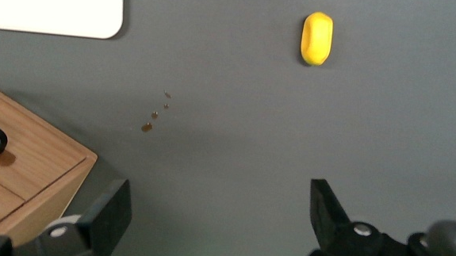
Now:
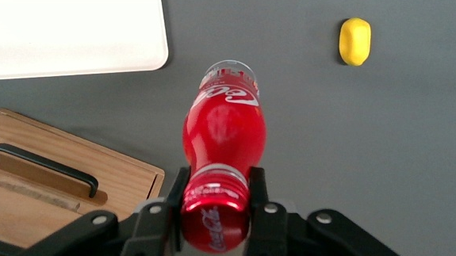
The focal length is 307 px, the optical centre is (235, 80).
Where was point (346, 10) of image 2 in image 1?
[312, 6]
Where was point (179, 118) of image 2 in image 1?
[124, 99]
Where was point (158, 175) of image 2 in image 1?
[88, 158]
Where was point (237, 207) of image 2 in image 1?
moved
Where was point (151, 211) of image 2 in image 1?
on the gripper
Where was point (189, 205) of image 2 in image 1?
moved
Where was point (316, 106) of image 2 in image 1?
[271, 109]
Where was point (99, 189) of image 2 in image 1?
[9, 150]
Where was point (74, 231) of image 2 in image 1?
on the gripper
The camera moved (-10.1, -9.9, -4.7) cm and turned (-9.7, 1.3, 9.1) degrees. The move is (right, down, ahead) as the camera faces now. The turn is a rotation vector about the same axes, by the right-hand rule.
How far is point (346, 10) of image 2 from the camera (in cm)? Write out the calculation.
Match in image 1: (312, 6)
Lens distortion: small
Without the rotation = (312, 6) rotated by (9.7, -1.3, -9.1) degrees = (291, -63)
Disparity in y = -63 − 10 = -73 px
Pixels from centre = -63 − 80 = -143 px
Depth = (focal length × move down − pixels from centre × move ahead) / disparity = (307 × (-9.9) − (-143) × (-4.7)) / (-73) = (-3039.3 − 672.1) / (-73) = -3711.4 / (-73) = 50.8 cm
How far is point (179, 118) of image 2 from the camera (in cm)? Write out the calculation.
Match in image 1: (124, 99)
Lens distortion: small
Without the rotation = (124, 99) rotated by (9.7, -1.3, -9.1) degrees = (116, 65)
Disparity in x = 116 − 179 = -63 px
Pixels from centre = 116 − 235 = -119 px
Depth = (focal length × move right − pixels from centre × move ahead) / disparity = (307 × (-10.1) − (-119) × (-4.7)) / (-63) = (-3100.7 − 559.3) / (-63) = -3660 / (-63) = 58.1 cm
